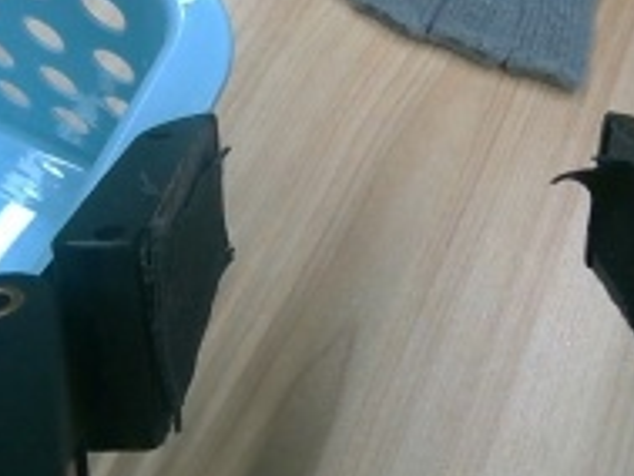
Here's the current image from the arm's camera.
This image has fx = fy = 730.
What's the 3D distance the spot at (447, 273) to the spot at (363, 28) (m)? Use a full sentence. The spot at (447, 273) and the spot at (363, 28) are 0.078 m apart.
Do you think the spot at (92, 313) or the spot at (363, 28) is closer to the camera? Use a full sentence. Of the spot at (92, 313) and the spot at (363, 28), the one in front from the camera's view is the spot at (92, 313).
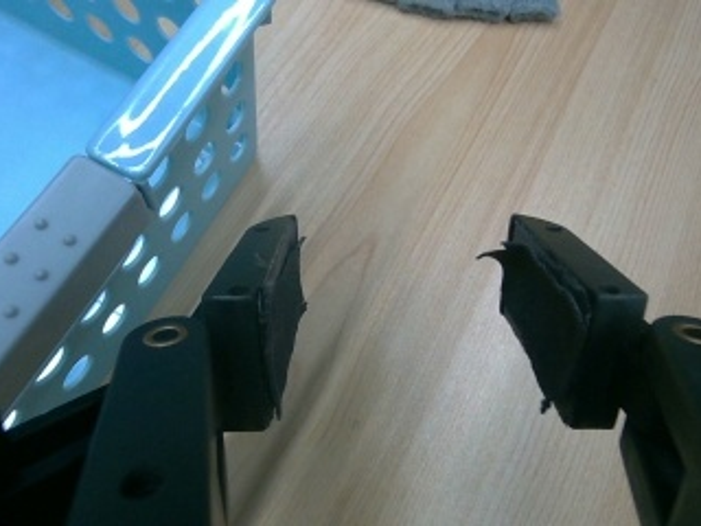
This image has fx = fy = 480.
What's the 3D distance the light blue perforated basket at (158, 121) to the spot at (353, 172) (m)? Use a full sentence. The light blue perforated basket at (158, 121) and the spot at (353, 172) are 0.101 m apart.
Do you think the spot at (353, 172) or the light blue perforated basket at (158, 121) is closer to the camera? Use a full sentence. Of the spot at (353, 172) and the light blue perforated basket at (158, 121), the one in front from the camera's view is the light blue perforated basket at (158, 121).
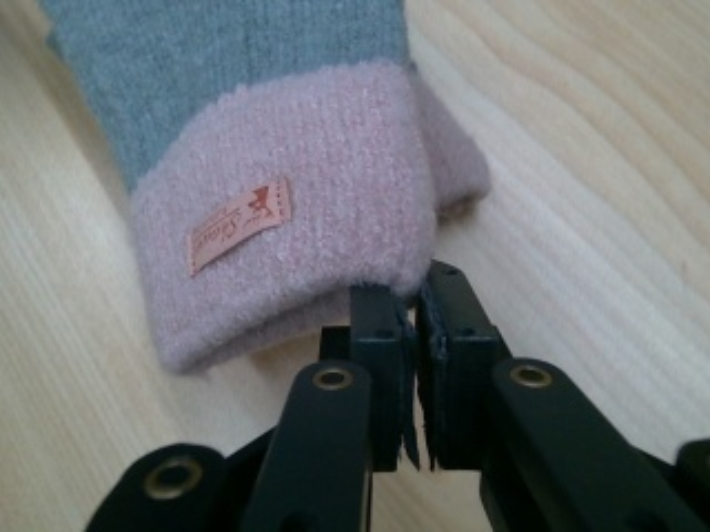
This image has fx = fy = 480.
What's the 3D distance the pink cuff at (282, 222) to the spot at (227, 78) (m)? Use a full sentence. The pink cuff at (282, 222) and the spot at (227, 78) are 0.049 m apart.
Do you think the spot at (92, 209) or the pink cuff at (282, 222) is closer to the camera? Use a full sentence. Of the spot at (92, 209) and the pink cuff at (282, 222), the one in front from the camera's view is the pink cuff at (282, 222).
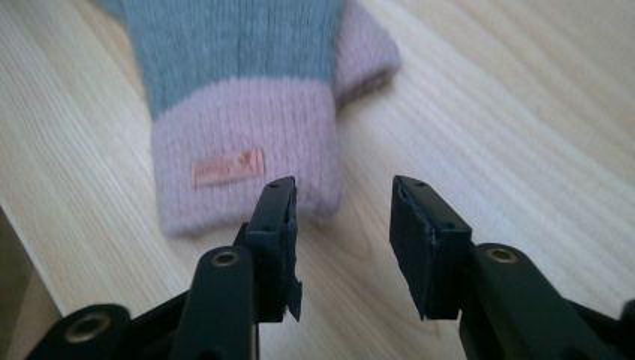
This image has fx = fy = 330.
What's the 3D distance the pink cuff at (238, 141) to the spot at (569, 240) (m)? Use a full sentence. The pink cuff at (238, 141) and the spot at (569, 240) are 0.144 m apart.
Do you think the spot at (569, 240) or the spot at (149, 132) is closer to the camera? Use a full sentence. Of the spot at (569, 240) and the spot at (149, 132), the one in front from the camera's view is the spot at (569, 240).
